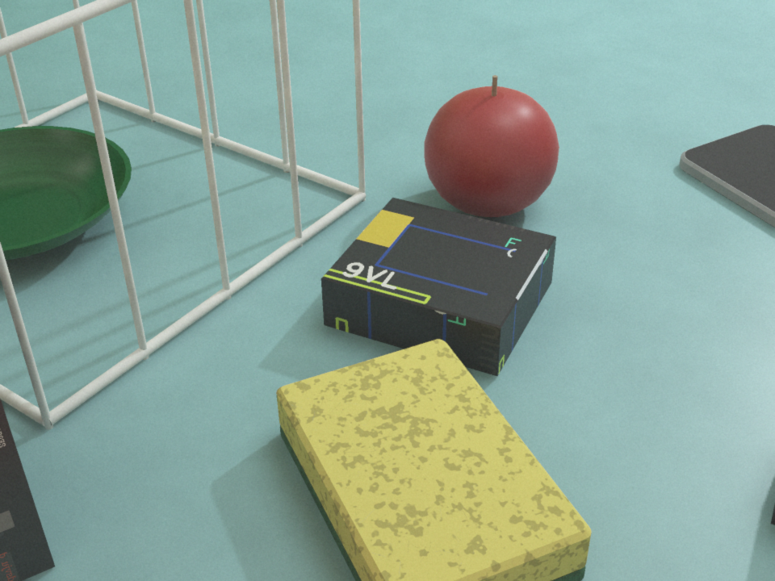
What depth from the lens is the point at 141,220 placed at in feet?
1.758

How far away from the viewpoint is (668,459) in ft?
1.298

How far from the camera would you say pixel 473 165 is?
0.495 metres

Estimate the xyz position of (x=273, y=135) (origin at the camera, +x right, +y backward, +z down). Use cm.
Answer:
(-6.8, -60.8, -9.2)

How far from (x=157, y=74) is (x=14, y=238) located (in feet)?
0.661

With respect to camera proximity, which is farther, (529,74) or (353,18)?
(529,74)

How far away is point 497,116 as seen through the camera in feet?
1.623

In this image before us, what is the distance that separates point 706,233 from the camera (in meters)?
0.519

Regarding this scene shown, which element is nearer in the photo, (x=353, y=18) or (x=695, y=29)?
(x=353, y=18)

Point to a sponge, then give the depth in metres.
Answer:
(427, 474), 0.357 metres

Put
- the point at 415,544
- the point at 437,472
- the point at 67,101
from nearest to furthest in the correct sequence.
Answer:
the point at 415,544, the point at 437,472, the point at 67,101

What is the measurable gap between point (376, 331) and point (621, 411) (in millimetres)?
110

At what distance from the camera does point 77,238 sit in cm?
52.3

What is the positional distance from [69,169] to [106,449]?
0.214 meters

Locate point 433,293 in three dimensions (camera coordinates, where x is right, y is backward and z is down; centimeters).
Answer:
(2.0, -43.6, 0.1)

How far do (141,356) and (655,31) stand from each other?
0.458 meters

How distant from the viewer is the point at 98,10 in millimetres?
359

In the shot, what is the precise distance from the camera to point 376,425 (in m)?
0.376
